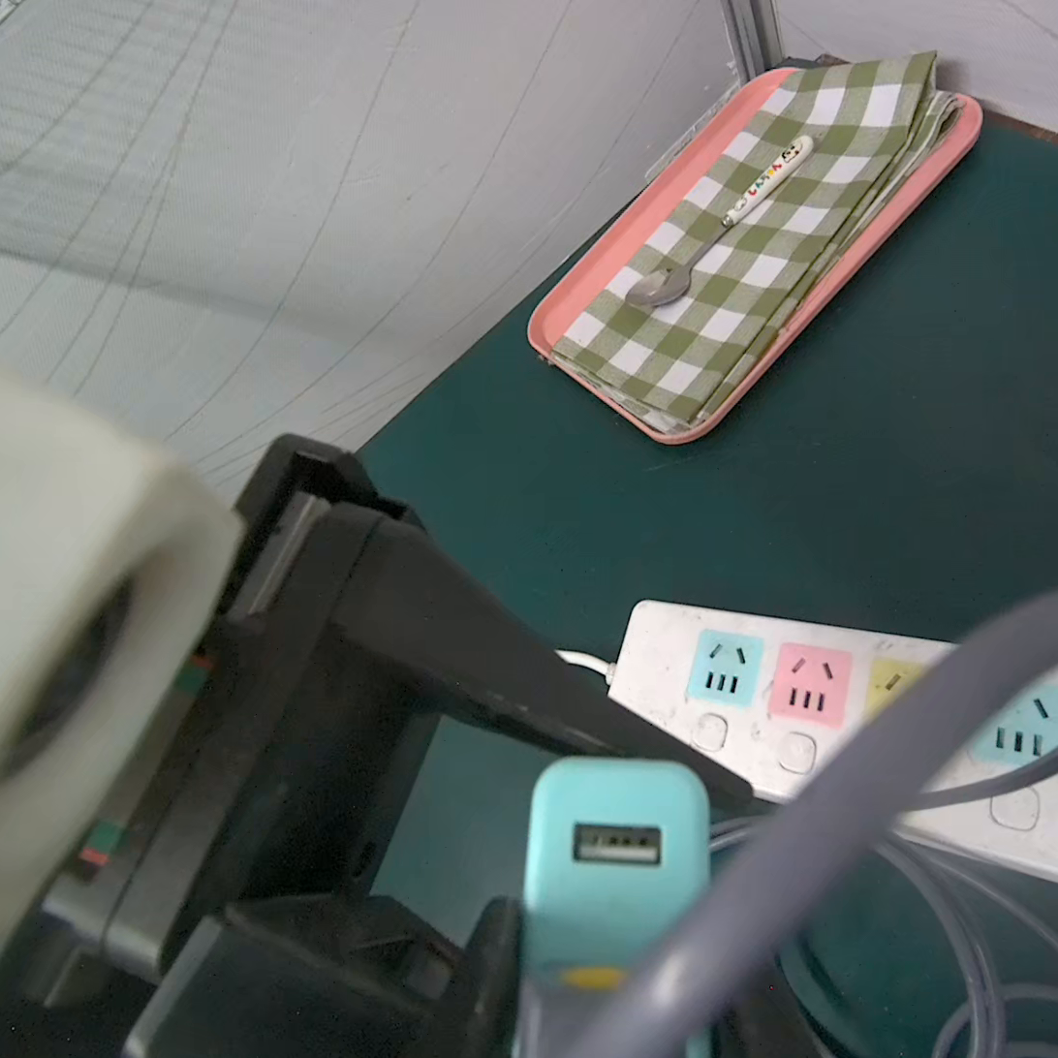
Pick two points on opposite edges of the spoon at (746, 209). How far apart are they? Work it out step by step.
Physical span ≈ 17.5 cm
Opposite edges: (638, 308), (811, 151)
Apparent span = sqrt((811 - 638)^2 + (308 - 151)^2) = 234 px
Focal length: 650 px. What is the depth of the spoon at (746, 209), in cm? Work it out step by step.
Distance = focal length * physical span / apparent span = 650 * 17.5 / 234 = 48.6 cm
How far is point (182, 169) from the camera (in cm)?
47.3
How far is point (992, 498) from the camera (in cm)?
34.3
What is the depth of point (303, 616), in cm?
10.6
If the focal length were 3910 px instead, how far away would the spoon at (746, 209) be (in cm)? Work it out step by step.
Distance = focal length * physical span / apparent span = 3910 * 17.5 / 234 = 292.4 cm
